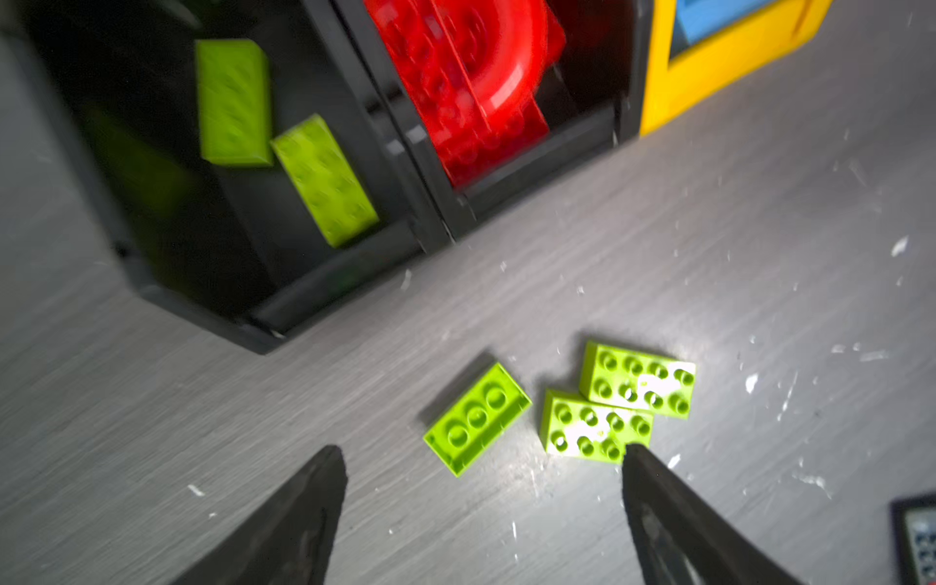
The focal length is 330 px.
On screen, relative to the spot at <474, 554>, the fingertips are higher.
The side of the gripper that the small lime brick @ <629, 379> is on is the right.
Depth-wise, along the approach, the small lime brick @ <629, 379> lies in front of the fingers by 3.6 inches.
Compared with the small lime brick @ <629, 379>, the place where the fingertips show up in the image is lower.
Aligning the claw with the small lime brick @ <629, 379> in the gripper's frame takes 3.7 inches right and 2.1 inches down.
